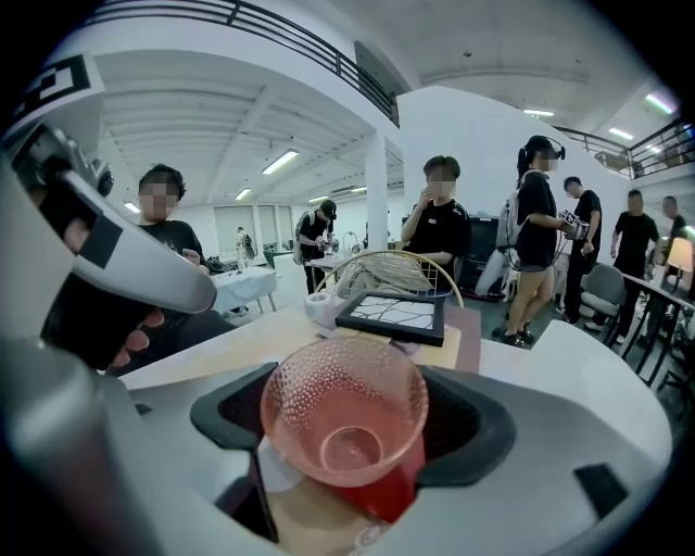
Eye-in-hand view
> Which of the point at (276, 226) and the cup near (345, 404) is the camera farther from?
My answer is the point at (276, 226).
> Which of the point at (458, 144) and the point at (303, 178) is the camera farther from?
My answer is the point at (303, 178).
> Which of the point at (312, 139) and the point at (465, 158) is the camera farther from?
My answer is the point at (312, 139).
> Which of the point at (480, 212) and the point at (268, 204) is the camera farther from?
My answer is the point at (268, 204).
